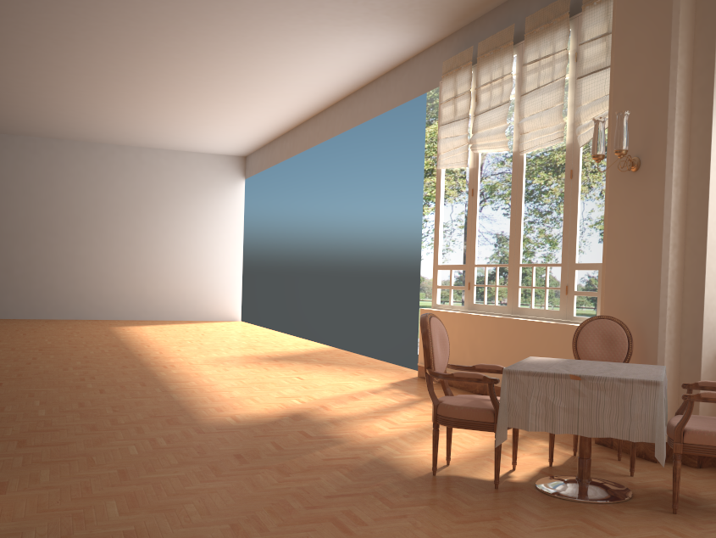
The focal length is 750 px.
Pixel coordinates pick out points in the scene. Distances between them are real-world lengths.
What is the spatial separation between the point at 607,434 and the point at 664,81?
2460mm

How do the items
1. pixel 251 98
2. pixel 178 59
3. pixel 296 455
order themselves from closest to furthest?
1. pixel 296 455
2. pixel 178 59
3. pixel 251 98

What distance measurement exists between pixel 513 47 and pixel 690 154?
297 cm

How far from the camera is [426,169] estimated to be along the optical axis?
49.4 feet

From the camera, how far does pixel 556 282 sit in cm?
665

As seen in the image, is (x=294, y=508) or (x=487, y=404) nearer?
(x=294, y=508)

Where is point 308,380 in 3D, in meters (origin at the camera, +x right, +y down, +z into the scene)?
(-0.54, 1.21, 8.13)

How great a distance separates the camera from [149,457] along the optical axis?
451cm

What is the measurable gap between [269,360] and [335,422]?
431 cm

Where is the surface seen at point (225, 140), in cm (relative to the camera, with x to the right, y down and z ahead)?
(-284, -275, 1629)

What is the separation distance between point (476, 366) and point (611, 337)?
0.99 meters

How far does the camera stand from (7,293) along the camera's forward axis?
16.5 m

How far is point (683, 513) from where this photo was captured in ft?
12.1

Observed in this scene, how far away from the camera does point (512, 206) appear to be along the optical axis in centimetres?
734

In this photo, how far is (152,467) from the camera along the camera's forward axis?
4270 millimetres

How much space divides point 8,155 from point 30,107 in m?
3.33

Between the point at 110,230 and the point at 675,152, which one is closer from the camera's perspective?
the point at 675,152

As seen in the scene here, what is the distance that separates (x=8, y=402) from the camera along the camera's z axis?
6.23m

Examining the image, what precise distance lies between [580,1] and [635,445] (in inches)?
161

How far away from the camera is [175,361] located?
9.47m

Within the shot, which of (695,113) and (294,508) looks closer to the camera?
(294,508)

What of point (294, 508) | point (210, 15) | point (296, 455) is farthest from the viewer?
point (210, 15)

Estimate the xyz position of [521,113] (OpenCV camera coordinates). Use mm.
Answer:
(1543, -1464, 7139)
